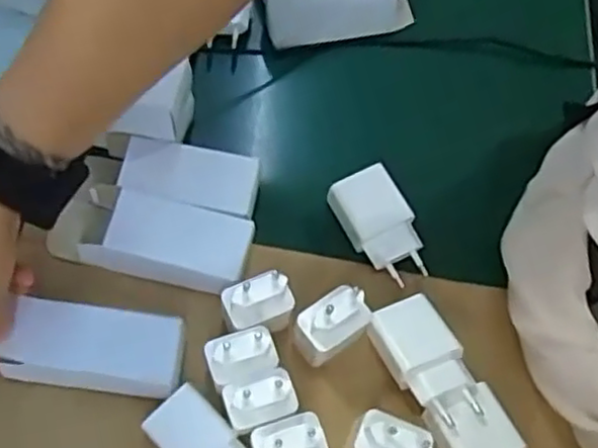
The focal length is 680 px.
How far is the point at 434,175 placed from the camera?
58.7cm

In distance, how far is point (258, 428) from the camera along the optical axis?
0.37 meters

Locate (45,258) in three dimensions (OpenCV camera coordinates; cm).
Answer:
(-16.8, 2.2, 43.2)

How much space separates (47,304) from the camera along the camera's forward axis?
38.6 cm

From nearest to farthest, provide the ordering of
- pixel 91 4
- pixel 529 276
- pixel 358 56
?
pixel 91 4
pixel 529 276
pixel 358 56

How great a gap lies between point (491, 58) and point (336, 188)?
0.560 feet

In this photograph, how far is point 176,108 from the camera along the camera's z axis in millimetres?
464

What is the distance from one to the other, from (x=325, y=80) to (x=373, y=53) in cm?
4.0

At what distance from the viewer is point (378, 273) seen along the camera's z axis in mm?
455

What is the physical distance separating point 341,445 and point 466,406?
3.03 inches

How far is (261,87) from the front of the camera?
1.736ft

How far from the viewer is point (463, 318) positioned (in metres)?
0.46

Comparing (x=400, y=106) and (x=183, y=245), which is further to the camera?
(x=400, y=106)

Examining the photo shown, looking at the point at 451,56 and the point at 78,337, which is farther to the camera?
the point at 451,56

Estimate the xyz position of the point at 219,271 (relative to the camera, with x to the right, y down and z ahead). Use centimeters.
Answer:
(-5.0, 3.0, 41.9)

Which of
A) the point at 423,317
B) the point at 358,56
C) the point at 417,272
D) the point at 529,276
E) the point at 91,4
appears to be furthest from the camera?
the point at 358,56

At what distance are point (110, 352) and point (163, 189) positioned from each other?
0.11 metres

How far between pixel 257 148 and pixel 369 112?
9.2 centimetres

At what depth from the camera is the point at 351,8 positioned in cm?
51.2

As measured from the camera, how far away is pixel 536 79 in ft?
1.79

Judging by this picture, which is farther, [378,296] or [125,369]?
[378,296]

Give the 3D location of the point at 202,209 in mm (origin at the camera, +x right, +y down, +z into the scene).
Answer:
(-62, -9, 433)

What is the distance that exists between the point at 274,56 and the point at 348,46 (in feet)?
0.18
